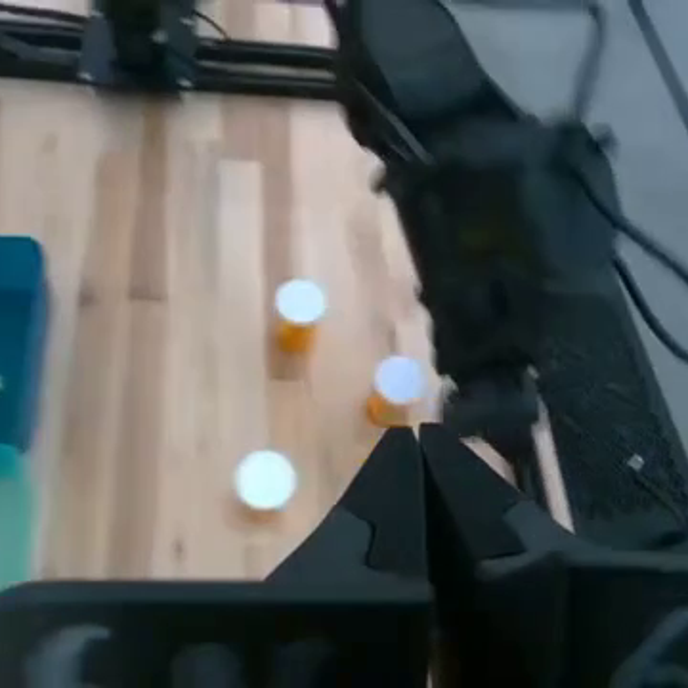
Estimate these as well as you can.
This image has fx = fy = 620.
1. depth of the white cap located at (x=266, y=478)
(a) 47 cm (b) 24 cm
a
2. will need to grip the white cap located at (x=266, y=478), how wide is it
(a) 2 cm (b) 8 cm (c) 3 cm (d) 5 cm
d
